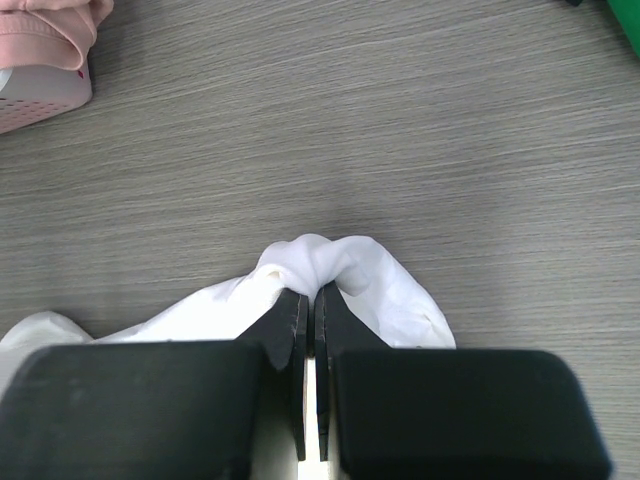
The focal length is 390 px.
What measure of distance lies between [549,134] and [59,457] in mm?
299

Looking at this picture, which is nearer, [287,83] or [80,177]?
[287,83]

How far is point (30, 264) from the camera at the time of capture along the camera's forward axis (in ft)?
1.238

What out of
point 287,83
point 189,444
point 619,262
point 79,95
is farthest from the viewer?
point 79,95

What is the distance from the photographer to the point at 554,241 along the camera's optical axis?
0.841 ft

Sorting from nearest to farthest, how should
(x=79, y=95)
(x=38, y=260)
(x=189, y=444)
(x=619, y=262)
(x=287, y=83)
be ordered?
(x=189, y=444) < (x=619, y=262) < (x=287, y=83) < (x=79, y=95) < (x=38, y=260)

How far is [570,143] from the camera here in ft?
0.836

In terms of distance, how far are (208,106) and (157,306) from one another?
176mm

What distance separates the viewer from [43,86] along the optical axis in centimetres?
29.9

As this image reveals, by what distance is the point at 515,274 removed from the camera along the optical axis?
10.32 inches

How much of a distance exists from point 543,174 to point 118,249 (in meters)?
0.346

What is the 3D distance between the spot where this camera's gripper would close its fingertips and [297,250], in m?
0.015

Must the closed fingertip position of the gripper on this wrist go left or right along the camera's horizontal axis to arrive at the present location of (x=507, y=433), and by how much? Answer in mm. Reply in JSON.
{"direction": "right", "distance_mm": 17}

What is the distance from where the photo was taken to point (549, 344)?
10.08 inches

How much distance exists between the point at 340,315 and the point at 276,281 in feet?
0.140

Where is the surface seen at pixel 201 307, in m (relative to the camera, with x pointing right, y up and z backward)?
(-0.096, -0.054, -0.311)

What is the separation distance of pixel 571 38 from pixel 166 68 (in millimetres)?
312

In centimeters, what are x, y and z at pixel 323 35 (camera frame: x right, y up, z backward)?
(0.2, 15.8, -30.1)

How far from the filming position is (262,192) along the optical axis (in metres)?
0.313

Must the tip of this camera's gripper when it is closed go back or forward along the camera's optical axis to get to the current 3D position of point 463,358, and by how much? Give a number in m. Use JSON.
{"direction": "back", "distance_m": 0.115}

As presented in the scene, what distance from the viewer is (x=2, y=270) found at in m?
0.387

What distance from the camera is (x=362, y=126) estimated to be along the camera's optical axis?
11.49 inches

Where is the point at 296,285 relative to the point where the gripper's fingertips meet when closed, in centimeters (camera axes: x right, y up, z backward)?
(-0.6, 0.2, 1.6)

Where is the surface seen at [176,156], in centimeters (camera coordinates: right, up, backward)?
(-12.4, 7.1, -33.5)

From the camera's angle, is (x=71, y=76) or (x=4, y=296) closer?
(x=71, y=76)

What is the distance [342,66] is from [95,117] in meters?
0.234

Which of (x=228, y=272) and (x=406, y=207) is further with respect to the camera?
(x=228, y=272)
